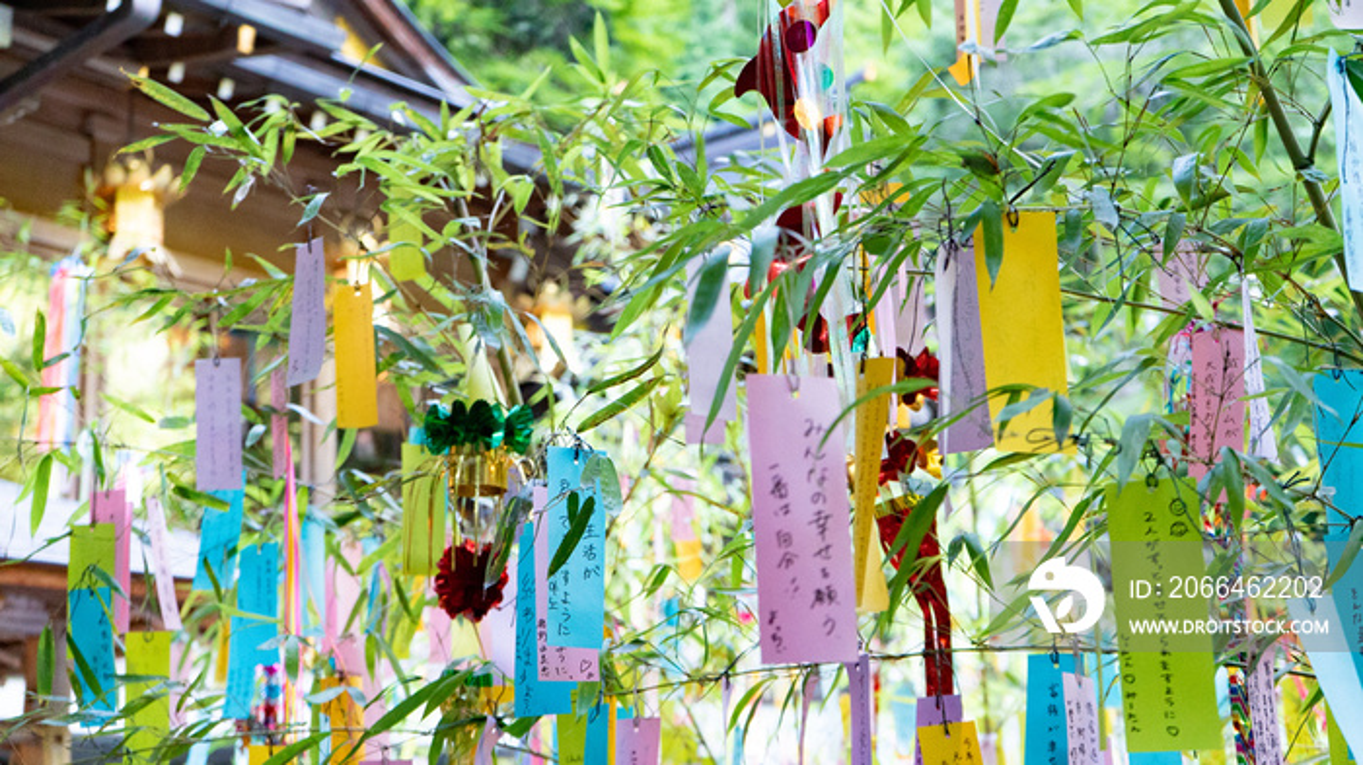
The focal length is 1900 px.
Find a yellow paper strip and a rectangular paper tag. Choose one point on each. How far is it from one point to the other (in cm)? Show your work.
Yellow paper strip: at (871, 483), depth ≈ 133.0 cm
Rectangular paper tag: at (801, 522), depth ≈ 127.4 cm
Difference across the image ≈ 5.7 cm
Depth difference = 133.0 - 127.4 = 5.6 cm
Straight-line distance = √(difference across the image² + depth difference²) = √(5.7² + 5.6²) = 8.0 cm
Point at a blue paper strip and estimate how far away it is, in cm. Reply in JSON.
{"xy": [583, 561], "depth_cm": 147.4}
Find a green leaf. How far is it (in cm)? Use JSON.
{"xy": [620, 405], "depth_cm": 146.5}
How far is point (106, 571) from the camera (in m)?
1.94
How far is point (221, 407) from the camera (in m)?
1.89
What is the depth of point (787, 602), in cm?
126.7
